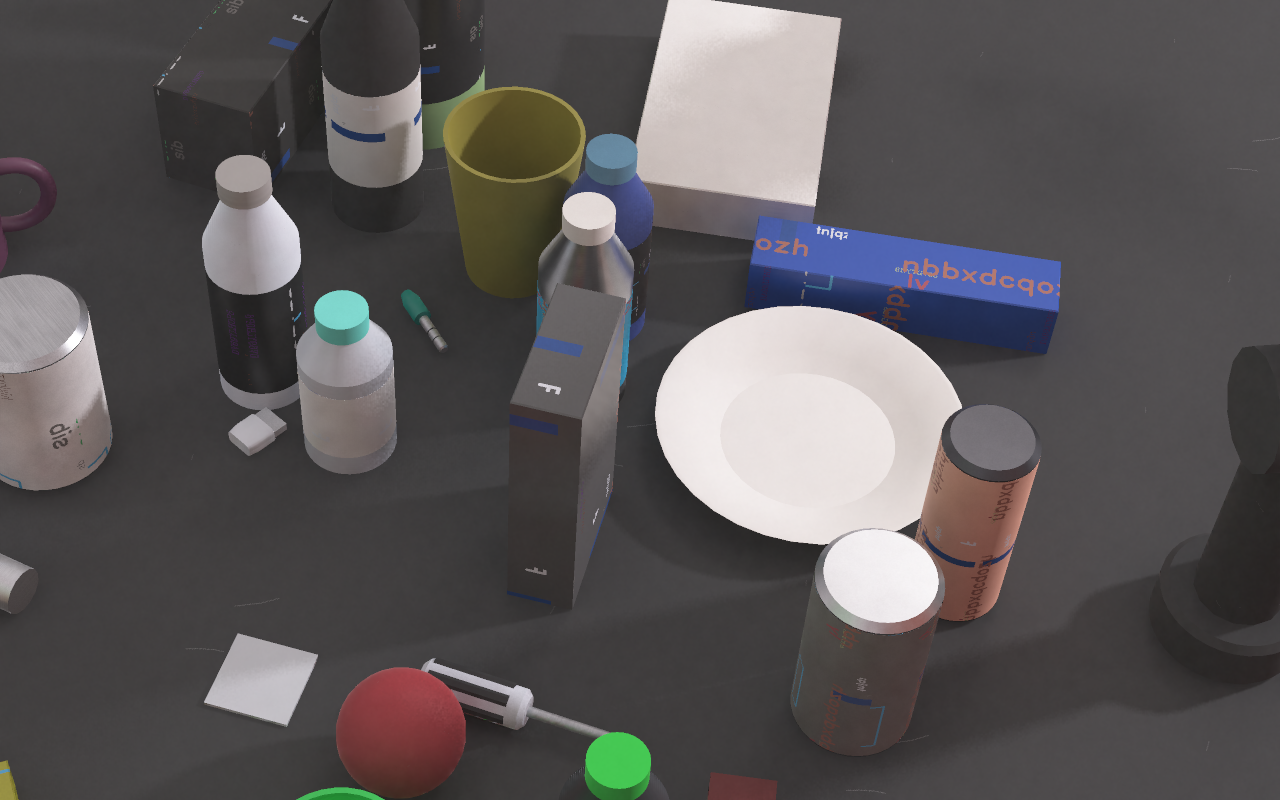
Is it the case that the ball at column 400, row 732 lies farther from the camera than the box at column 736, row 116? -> No.
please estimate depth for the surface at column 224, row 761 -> Approx. 1.13 meters.
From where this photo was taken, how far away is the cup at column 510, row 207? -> Approx. 1.29 meters.
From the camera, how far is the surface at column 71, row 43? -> Approx. 1.50 meters.
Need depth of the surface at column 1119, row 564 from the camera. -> Approx. 1.25 meters.
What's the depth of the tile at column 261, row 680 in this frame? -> Approx. 1.17 meters.
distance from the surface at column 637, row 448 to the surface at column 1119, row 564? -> Approx. 0.29 meters.
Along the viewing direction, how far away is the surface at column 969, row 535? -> Approx. 1.15 meters.
